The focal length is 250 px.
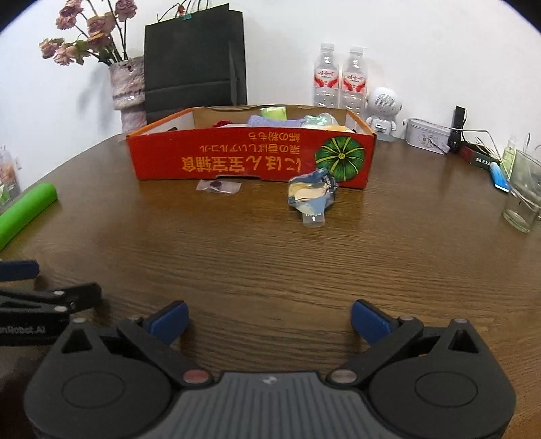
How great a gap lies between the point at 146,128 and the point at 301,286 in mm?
335

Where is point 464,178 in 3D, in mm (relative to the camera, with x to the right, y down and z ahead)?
(374, -126, 372)

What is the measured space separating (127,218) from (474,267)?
36.7cm

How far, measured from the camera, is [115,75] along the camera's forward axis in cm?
47.3

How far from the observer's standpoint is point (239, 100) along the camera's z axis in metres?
0.562

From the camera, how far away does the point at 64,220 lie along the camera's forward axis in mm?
254

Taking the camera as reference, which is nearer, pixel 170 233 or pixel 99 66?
pixel 170 233

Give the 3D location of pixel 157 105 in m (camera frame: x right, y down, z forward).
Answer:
(-0.297, -0.356, 0.532)

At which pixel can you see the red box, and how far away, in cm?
[237, 161], 29.5 cm

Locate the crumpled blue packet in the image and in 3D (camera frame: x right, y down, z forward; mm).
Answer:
[311,196], at (38, -45, 235)

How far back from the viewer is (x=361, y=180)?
0.941 ft

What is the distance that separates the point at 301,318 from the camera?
154 mm

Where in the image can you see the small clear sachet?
[218, 185]

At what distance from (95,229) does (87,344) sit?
22.2 centimetres

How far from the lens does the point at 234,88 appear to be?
501 millimetres

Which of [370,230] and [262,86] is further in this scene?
[262,86]

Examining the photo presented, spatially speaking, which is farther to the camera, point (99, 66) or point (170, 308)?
point (99, 66)

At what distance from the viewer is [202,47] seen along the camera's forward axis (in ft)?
1.416

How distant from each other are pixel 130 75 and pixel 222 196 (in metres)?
0.558

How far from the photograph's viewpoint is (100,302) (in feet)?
0.514
